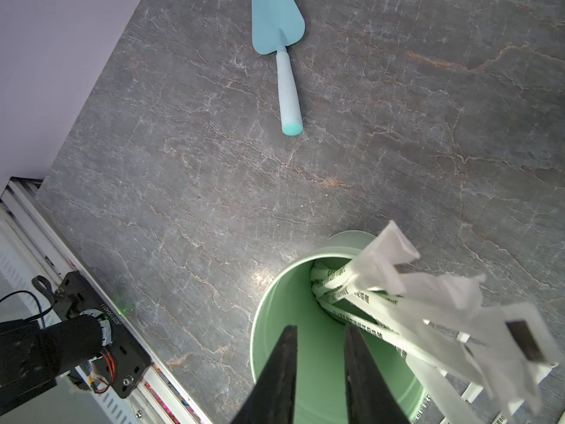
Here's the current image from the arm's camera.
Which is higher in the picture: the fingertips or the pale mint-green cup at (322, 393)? The fingertips.
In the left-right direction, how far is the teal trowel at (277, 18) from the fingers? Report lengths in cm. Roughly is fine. Left 6cm.
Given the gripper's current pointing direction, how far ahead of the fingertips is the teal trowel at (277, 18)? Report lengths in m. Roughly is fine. 0.31m.
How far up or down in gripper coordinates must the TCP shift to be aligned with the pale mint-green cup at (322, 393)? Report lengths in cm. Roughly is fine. Down 10cm.
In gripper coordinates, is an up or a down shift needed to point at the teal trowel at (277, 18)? Up.
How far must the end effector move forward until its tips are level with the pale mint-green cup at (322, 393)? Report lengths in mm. 33mm.
